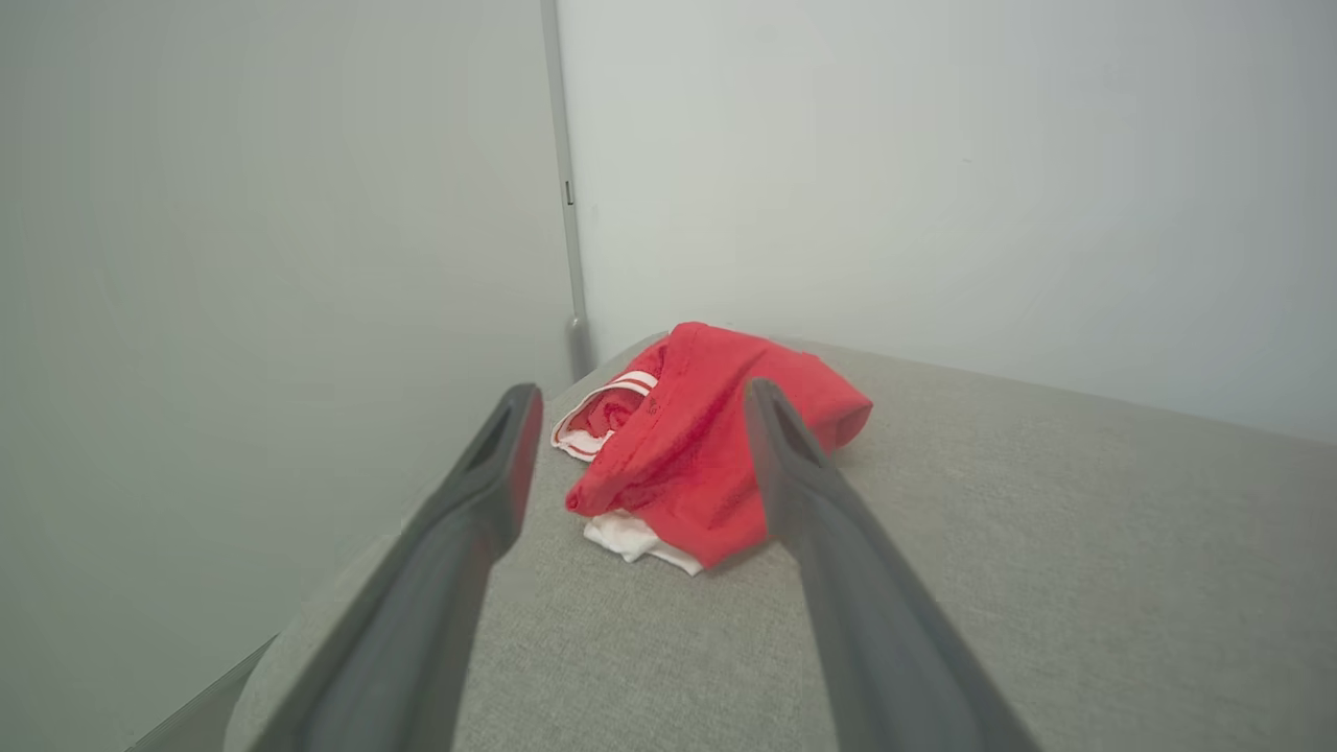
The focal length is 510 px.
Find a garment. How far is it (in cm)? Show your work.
Location: (701, 450)
Endpoints: (603, 545), (781, 345)
Size in the image = √((781 − 603)² + (545 − 345)²) = 268 px
Actual size ≈ 15.7 cm
Depth = focal length × actual size / size in the image = 510 × 15.7 / 268 = 29.9 cm
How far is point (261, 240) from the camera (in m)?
0.459
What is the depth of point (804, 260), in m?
0.688
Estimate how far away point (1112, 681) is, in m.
0.208
